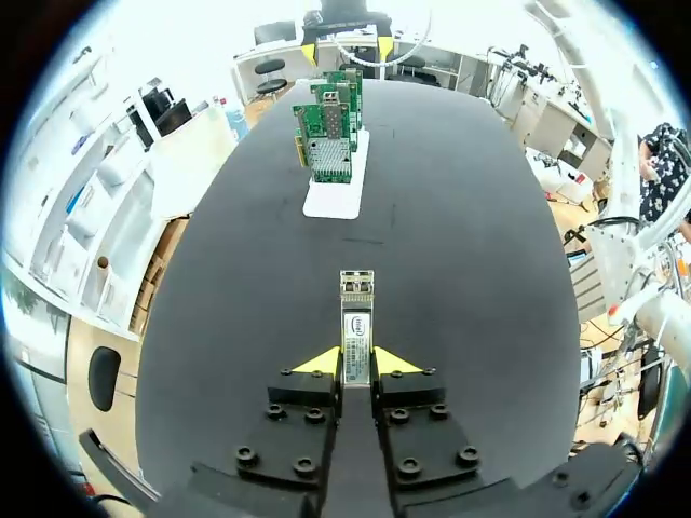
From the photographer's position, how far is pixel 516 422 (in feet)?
0.571

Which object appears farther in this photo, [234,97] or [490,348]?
[234,97]

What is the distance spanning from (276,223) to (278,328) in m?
0.149

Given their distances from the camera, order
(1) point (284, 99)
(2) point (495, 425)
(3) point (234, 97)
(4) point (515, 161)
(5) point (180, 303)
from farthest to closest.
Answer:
1. (3) point (234, 97)
2. (1) point (284, 99)
3. (4) point (515, 161)
4. (5) point (180, 303)
5. (2) point (495, 425)

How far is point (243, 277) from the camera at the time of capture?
0.270 metres

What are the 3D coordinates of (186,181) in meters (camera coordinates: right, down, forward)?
(-0.936, -0.454, 0.934)

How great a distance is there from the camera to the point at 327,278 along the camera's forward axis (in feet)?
0.885

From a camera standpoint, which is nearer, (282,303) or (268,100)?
(282,303)

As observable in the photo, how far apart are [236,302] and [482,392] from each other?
1.030 feet

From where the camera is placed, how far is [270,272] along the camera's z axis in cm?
27.4

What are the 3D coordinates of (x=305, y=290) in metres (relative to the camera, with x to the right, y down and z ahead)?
(-0.060, 0.031, 0.263)

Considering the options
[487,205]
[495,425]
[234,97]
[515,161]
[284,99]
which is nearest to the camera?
[495,425]

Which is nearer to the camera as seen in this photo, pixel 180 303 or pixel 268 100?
pixel 180 303

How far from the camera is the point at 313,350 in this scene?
231 mm

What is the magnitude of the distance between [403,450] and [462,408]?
20.8cm

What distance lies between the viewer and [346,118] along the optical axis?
0.209m

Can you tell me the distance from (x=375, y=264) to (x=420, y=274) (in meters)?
0.057

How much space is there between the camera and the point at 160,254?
1143 mm

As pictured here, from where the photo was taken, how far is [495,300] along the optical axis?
25.2 centimetres

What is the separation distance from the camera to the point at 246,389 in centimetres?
20.6

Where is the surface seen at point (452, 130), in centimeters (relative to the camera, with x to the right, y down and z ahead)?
(22.8, -31.6, 43.2)

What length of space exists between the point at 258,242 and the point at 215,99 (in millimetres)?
2214

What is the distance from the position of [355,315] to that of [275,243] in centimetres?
22.8
